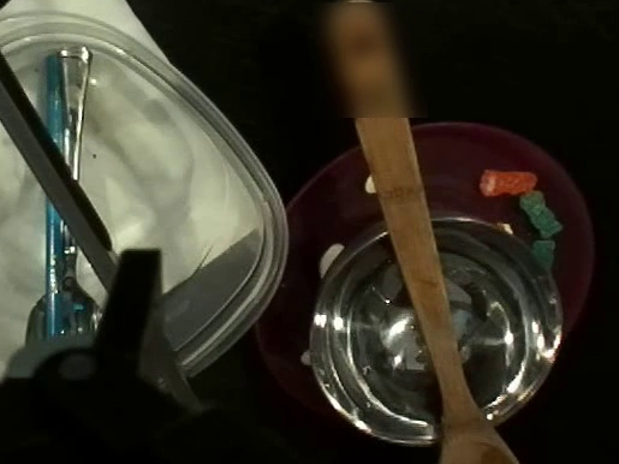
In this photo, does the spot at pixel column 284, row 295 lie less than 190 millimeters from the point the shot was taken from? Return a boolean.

False

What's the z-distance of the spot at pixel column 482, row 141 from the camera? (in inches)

Around 17.9 inches.

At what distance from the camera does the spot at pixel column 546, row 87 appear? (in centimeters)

It's about 45.6 centimeters away.

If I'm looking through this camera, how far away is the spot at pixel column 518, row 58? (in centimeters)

About 44.6 centimeters from the camera.

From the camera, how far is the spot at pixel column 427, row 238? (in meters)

Estimated at 0.400 meters.

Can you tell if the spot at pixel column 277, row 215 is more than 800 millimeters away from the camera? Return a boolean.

False

